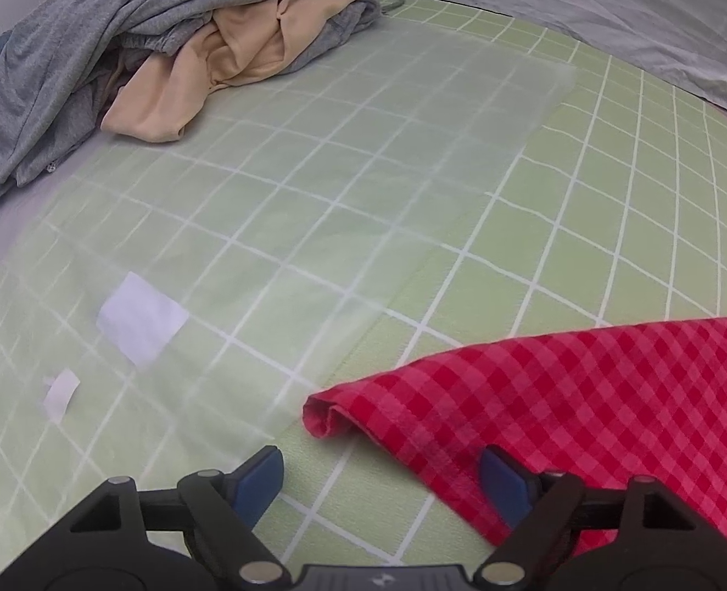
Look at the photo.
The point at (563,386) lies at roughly 152mm from the camera.
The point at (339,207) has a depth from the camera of 223mm.
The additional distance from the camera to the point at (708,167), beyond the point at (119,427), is 74mm.
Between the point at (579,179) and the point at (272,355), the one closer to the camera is the point at (272,355).
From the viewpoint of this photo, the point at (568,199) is 218mm away.
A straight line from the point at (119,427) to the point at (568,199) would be 273mm long.
